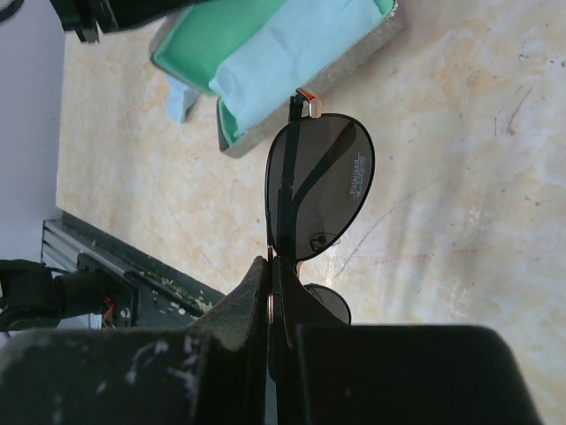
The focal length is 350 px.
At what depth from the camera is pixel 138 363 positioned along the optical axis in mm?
31

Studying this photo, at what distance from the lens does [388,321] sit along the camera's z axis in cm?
24.9

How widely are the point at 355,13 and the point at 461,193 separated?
0.461 ft

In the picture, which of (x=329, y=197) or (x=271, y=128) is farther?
(x=271, y=128)

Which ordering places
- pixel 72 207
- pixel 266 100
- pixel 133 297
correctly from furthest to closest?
pixel 72 207 → pixel 133 297 → pixel 266 100

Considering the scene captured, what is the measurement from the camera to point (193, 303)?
42.5 cm

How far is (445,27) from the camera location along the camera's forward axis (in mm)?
223

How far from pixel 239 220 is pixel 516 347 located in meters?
0.244

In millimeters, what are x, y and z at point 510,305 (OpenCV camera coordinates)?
(134, 53, 201)

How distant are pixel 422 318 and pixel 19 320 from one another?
0.450 metres

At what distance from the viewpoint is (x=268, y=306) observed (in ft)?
0.311

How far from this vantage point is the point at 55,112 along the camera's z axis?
2.304 ft

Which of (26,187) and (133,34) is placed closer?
(133,34)

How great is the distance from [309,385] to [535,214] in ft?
0.702

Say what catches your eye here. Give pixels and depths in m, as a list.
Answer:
- held sunglasses [318, 186]: 0.147 m

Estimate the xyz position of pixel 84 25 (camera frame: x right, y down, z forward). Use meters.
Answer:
(-0.110, -0.106, 0.190)

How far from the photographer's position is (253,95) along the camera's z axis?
0.921 ft

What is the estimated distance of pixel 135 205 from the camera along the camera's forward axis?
1.582ft
